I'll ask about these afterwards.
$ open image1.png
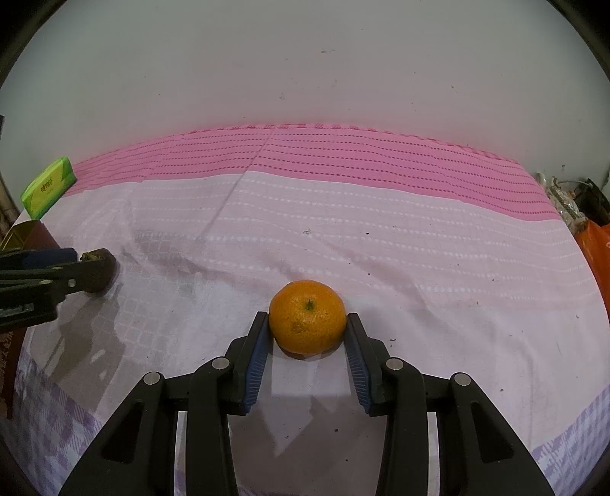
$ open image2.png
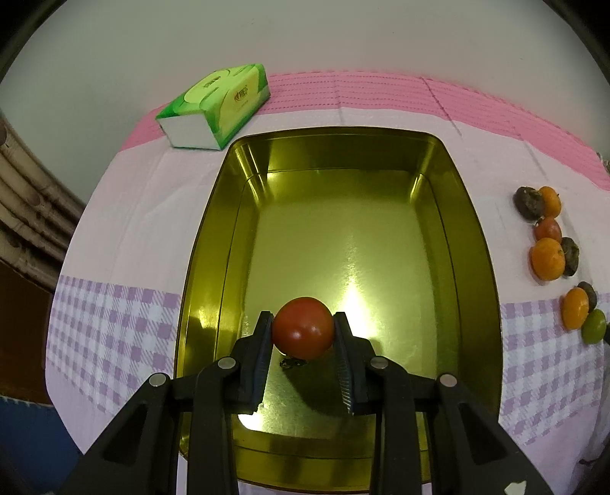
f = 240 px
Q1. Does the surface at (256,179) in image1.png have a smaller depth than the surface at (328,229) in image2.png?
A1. No

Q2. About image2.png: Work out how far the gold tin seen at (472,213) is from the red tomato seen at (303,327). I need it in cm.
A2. 12.4

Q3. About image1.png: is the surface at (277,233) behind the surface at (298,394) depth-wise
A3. Yes

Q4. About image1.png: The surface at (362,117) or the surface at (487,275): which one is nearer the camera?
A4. surface at (487,275)

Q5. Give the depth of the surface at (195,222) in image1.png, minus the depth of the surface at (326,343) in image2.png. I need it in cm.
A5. 7.4

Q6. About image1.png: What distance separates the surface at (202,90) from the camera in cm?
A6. 27.1

